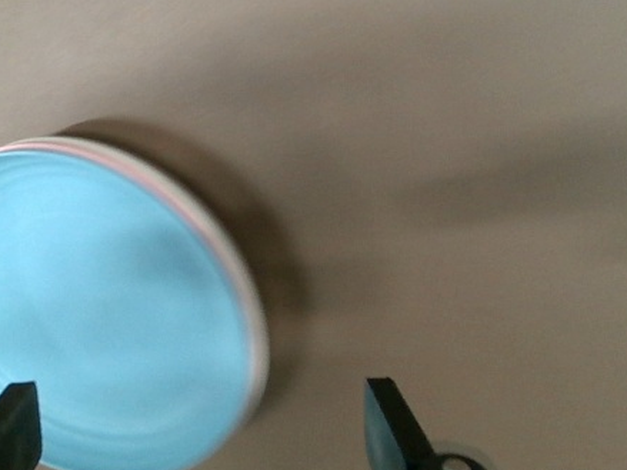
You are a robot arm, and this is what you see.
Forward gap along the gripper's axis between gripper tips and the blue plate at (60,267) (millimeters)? ~134 millimeters
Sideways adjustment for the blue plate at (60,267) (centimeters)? Left 8.4 centimeters
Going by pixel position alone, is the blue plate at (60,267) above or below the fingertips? Above
